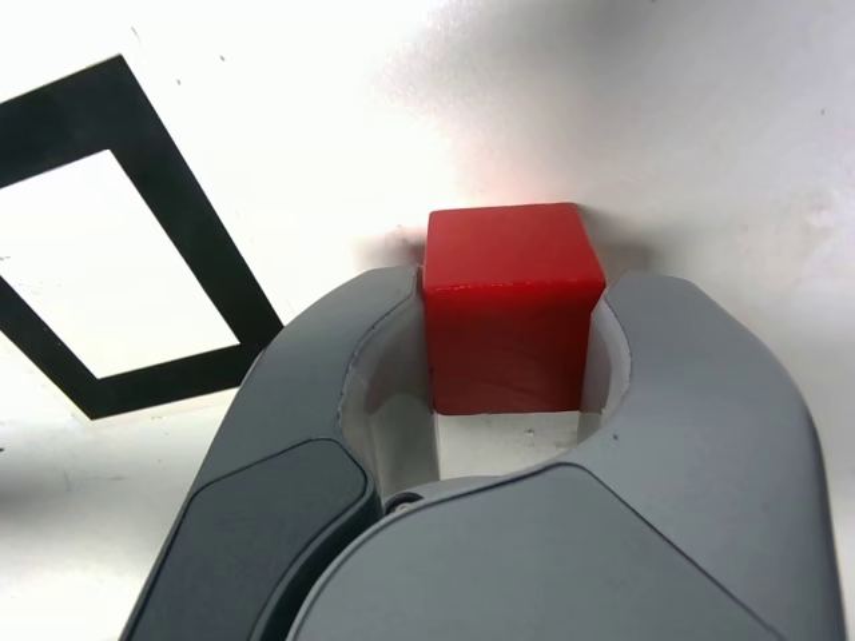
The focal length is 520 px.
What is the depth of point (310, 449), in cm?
7.5
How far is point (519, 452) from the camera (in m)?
0.20
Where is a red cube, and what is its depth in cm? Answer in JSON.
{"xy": [512, 279], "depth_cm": 10.9}
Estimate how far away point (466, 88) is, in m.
0.13
